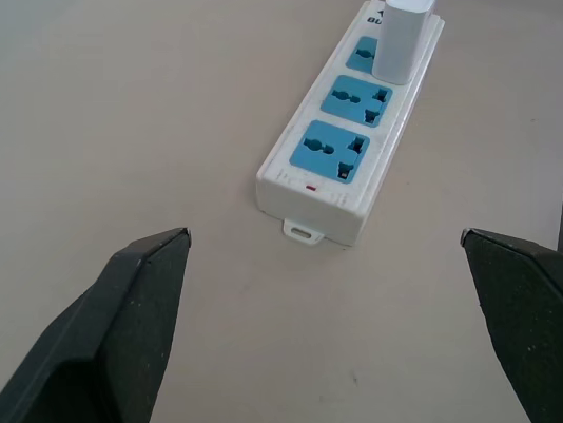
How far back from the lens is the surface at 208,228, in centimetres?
22.1 centimetres
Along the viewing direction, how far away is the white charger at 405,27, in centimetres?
20.6 centimetres
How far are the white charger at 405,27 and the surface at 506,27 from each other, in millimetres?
155 millimetres
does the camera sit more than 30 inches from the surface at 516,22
Nope
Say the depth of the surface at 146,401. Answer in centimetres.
7.3 centimetres
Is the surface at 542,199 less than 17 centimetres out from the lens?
Nope
